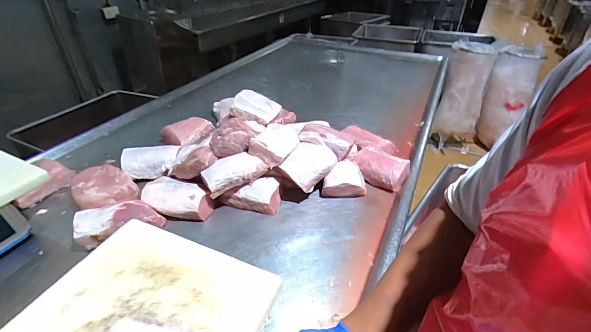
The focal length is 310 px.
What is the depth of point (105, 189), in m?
0.824
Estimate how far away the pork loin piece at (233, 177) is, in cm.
82.9
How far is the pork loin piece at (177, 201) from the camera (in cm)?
83.0
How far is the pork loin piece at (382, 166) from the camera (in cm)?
94.6
